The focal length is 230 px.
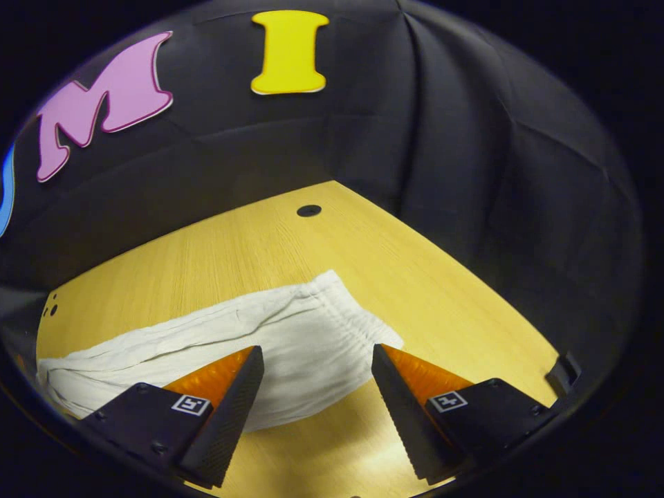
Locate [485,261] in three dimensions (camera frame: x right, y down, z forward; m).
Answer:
(0.501, 0.042, 0.595)

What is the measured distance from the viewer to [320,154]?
0.54 metres

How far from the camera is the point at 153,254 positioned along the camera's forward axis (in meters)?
0.39

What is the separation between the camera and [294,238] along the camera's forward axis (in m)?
0.41

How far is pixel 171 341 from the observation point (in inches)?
8.74

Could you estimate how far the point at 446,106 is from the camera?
44.8 cm

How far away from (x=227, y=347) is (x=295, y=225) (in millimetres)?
305

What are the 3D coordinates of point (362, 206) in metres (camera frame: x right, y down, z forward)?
(0.074, -0.117, 0.526)

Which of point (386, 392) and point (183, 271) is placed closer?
point (386, 392)

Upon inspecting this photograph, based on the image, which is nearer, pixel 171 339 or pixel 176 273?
pixel 171 339

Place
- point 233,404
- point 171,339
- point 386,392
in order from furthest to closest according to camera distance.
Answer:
point 171,339, point 386,392, point 233,404

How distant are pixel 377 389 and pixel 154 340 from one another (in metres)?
0.30

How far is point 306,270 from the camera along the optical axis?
33.7cm

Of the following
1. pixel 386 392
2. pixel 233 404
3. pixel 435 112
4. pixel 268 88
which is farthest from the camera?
pixel 435 112

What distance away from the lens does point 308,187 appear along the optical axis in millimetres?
627

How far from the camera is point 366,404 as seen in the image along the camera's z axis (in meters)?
0.17

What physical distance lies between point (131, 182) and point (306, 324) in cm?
47.4

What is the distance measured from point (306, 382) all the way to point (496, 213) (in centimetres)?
66.8

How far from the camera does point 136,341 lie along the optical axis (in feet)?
0.68

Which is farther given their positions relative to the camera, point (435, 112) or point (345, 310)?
point (435, 112)

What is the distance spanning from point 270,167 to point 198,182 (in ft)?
0.59

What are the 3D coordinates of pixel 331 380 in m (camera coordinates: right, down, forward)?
(0.003, 0.154, 0.193)

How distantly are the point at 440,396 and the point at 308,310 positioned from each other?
0.22 metres
